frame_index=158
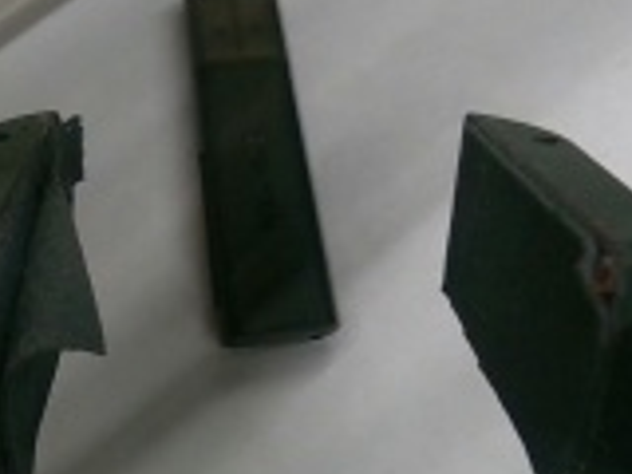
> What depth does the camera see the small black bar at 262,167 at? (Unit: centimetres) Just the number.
13.6
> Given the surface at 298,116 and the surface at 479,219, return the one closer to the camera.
surface at 479,219
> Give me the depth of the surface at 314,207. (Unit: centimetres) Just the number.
13.5
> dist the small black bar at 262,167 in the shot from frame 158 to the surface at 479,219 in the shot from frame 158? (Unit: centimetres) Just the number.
4.2
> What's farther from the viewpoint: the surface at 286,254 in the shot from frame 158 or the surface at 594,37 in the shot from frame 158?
surface at 594,37 in the shot from frame 158
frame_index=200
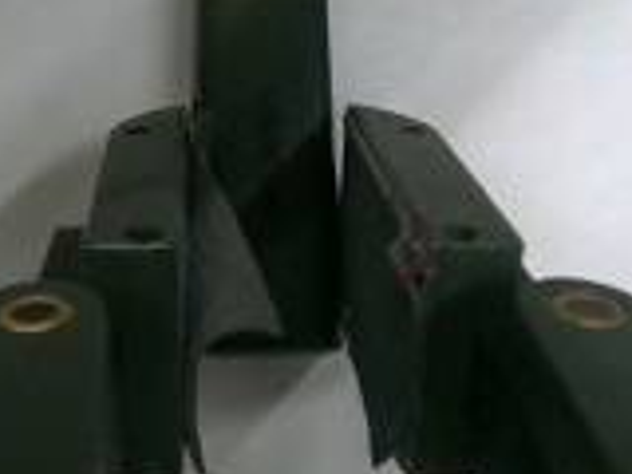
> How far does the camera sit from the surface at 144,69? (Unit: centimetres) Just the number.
11.3
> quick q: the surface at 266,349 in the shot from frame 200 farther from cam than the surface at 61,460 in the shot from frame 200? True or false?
true
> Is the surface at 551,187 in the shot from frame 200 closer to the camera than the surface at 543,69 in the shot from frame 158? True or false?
true
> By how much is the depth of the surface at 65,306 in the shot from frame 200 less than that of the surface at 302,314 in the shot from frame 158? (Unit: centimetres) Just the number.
5.6
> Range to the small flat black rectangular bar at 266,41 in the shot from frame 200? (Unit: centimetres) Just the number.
10.0
